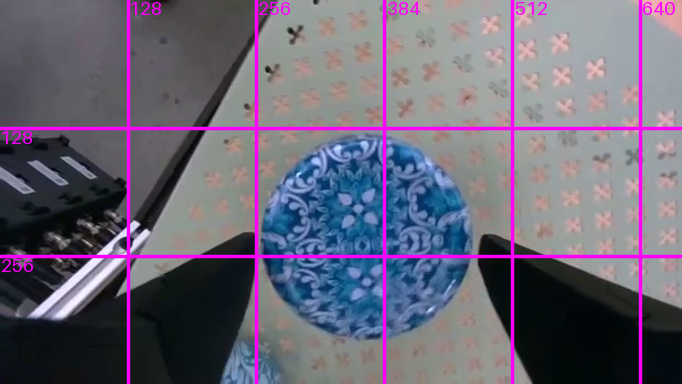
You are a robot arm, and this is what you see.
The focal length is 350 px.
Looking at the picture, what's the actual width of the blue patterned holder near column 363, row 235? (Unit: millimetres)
57 mm
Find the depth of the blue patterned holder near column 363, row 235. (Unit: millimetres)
95 mm
